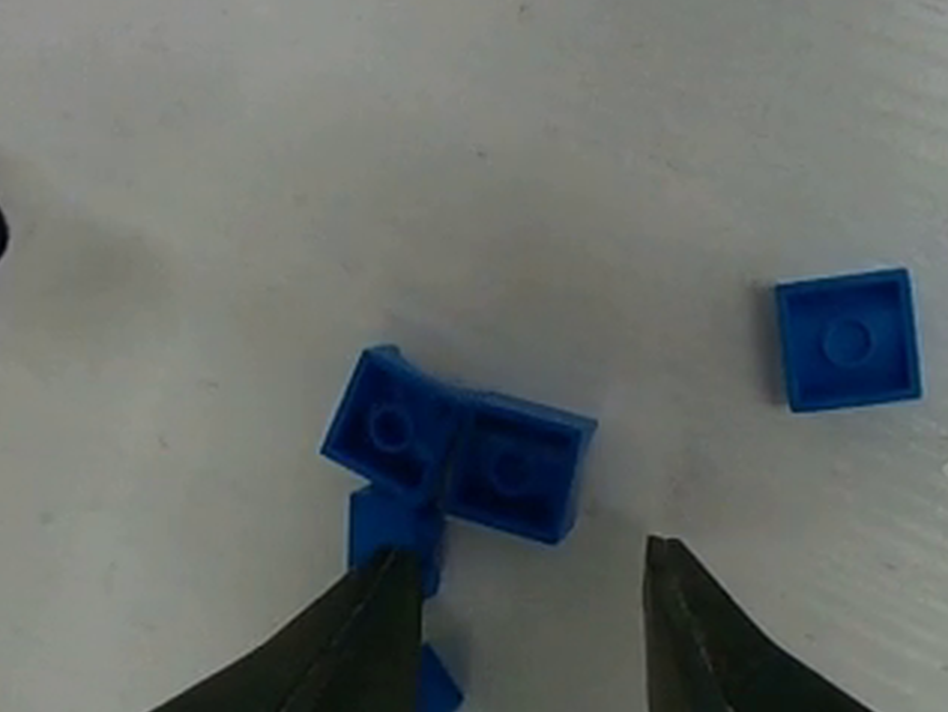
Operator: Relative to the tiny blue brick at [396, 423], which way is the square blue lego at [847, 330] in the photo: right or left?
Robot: right
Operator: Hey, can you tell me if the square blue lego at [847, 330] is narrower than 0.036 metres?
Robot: yep
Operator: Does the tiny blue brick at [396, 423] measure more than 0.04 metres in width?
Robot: nope
